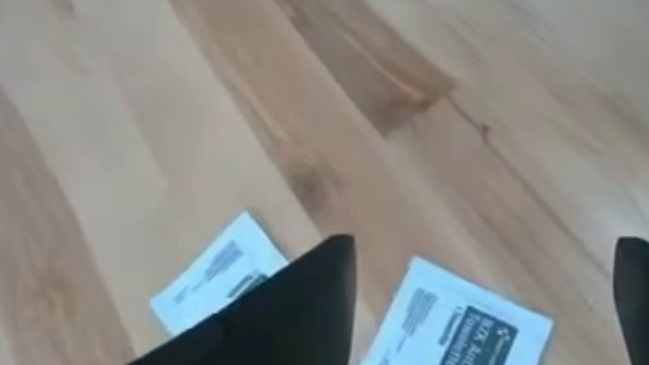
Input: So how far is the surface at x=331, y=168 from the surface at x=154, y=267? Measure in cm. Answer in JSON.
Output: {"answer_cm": 8.5}
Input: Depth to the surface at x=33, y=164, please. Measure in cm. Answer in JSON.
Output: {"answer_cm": 32.6}
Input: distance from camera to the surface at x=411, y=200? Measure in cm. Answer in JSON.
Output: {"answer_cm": 24.6}
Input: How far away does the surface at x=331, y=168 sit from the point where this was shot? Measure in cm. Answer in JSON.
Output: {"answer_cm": 26.5}
